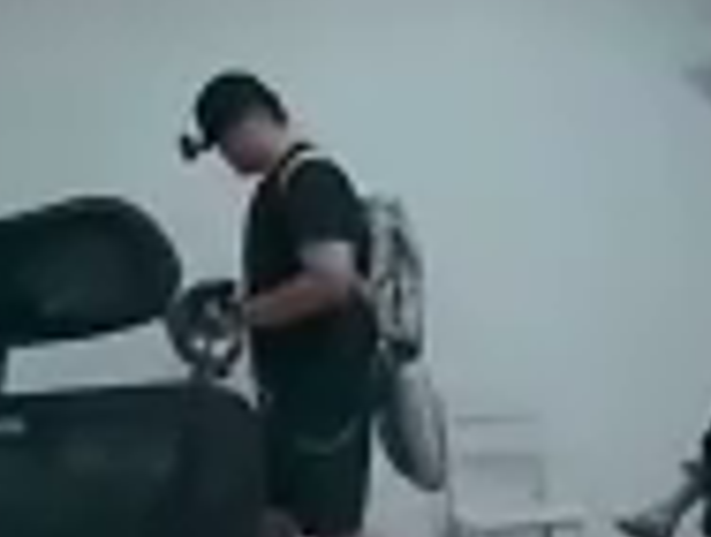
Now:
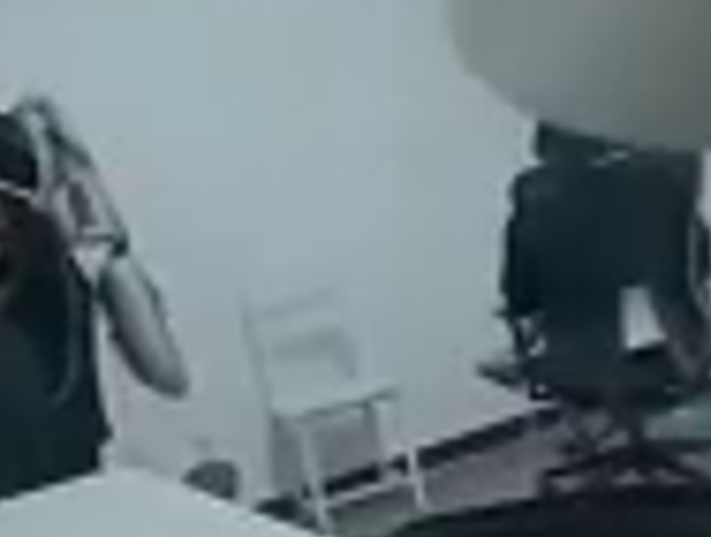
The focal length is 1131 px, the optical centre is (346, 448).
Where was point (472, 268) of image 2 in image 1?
[678, 419]
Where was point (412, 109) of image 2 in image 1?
[657, 252]
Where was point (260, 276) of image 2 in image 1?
[466, 387]
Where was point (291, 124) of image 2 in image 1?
[522, 244]
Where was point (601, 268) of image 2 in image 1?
out of view
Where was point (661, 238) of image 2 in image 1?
out of view
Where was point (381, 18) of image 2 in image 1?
[627, 156]
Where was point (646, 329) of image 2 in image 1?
out of view
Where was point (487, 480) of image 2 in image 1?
out of view
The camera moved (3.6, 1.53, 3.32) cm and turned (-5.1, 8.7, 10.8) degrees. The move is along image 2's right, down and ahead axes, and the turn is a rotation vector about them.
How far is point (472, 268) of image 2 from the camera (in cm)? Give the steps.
Match in image 1: (678, 419)
Lens distortion: small
With the camera's turn undone = (678, 419) rotated by (5.1, -8.7, -10.8) degrees = (481, 276)
Shift in x = 481 - 472 = 9 px, too small to triangulate
Depth by eye ≈ 408.7 cm
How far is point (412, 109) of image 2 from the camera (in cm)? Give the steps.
Match in image 1: (657, 252)
Lens distortion: too large to triangulate
Depth by eye ≈ 392.0 cm
